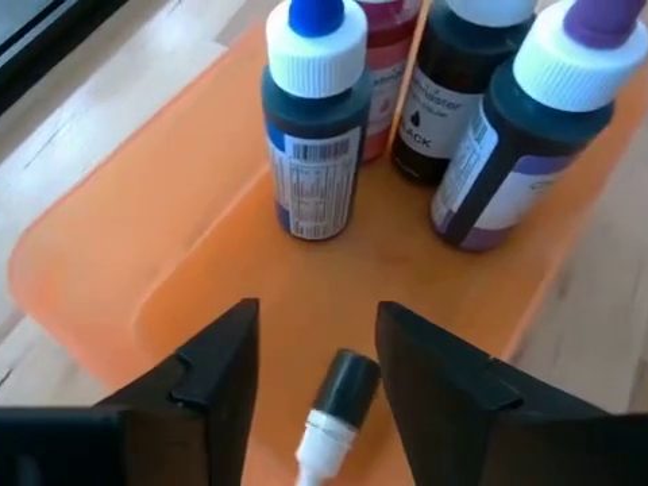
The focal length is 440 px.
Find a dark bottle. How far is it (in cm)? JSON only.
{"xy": [546, 112], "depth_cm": 11.8}
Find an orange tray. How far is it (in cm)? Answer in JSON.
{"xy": [162, 243], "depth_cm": 19.6}
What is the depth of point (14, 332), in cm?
18.1
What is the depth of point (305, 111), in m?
0.12
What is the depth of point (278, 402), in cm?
16.4
